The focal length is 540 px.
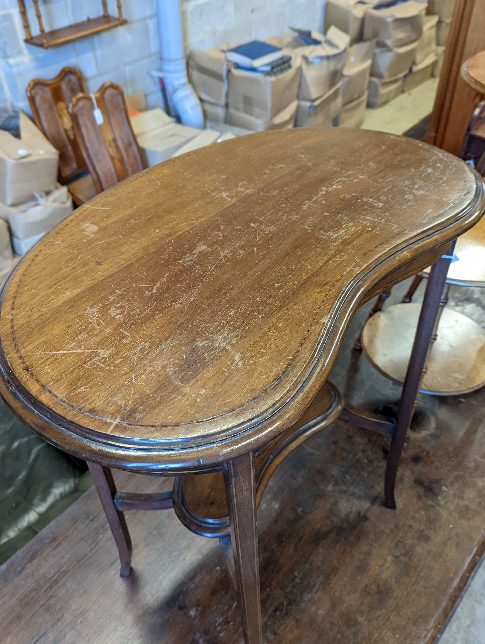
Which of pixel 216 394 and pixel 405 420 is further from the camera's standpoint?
pixel 405 420

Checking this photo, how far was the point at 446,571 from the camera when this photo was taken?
1430mm

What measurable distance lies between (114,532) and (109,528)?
204 mm

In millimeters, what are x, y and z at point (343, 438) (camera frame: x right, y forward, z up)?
(329, 1766, -382)

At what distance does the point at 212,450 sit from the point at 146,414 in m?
0.10

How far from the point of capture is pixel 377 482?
1.64 meters

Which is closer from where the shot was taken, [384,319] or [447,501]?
[447,501]

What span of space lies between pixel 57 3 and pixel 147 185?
6.33 feet

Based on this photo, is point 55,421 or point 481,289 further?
point 481,289

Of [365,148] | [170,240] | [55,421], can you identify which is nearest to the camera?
[55,421]

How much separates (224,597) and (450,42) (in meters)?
3.02

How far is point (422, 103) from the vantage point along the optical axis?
4.59 metres

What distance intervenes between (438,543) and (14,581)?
3.76ft

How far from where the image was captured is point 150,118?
3122 millimetres

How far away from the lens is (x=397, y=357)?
1.92 meters

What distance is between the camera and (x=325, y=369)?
0.80m

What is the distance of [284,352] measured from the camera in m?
0.80

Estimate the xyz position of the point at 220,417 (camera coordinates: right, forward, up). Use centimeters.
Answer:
(-3, 72, -13)

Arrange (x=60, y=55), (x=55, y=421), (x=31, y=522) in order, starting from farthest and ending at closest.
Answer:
(x=60, y=55) > (x=31, y=522) > (x=55, y=421)

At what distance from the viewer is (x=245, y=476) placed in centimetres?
81

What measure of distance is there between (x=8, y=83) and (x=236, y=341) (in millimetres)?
2350

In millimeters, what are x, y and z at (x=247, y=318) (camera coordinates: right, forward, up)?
(8, 863, 5)

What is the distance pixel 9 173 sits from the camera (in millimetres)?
2329
